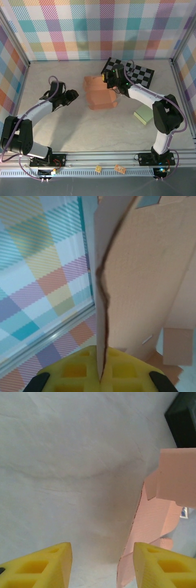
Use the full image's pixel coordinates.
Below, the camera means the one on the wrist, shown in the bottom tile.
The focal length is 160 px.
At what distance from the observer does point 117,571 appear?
238mm

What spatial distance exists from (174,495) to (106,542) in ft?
0.414

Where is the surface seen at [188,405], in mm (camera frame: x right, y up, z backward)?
(154, 145, -269)

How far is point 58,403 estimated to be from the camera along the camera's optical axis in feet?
0.554

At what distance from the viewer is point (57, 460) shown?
0.172 m

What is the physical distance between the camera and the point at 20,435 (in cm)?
14.8

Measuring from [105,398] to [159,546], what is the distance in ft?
0.882

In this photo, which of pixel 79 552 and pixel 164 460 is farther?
pixel 79 552

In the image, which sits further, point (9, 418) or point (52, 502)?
point (52, 502)

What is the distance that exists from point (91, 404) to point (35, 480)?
0.380 feet

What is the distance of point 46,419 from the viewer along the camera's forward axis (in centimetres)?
16.2

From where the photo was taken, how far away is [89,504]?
0.201 m

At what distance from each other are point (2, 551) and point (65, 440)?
0.412ft

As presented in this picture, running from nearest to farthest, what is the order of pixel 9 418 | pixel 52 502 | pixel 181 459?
pixel 181 459, pixel 9 418, pixel 52 502

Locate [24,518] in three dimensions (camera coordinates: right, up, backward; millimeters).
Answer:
(-70, -28, -155)

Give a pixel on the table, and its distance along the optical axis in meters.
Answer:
(54, 473), 0.171 meters

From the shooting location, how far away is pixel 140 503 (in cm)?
26.4

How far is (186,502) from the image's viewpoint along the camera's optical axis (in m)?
0.125
